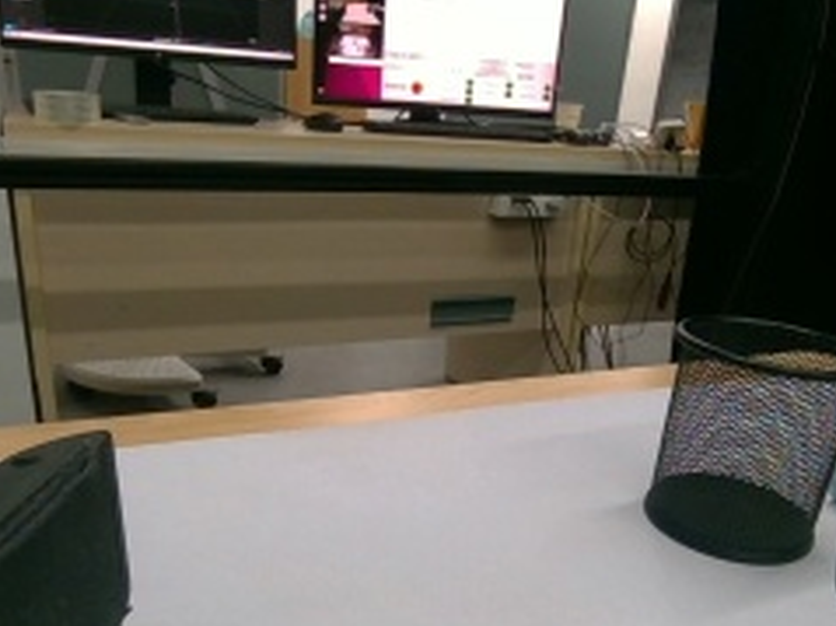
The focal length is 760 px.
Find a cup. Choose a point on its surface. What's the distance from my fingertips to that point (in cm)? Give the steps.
Where the fingertips would meet: pixel (464, 463), depth: about 11.4 cm
Cup: pixel (757, 442), depth: about 34.0 cm
Ahead = object depth - fingertip depth = 34.0 - 11.4 = 22.6 cm
Right of the fingertips: about 15.1 cm
Down from the fingertips: about 0.6 cm
Total distance = sqrt(ahead^2 + right^2 + down^2) = sqrt(22.6^2 + 15.1^2 + 0.6^2) = 27.2 cm
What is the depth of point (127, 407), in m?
2.011
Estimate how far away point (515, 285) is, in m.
1.717
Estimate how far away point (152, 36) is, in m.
1.601
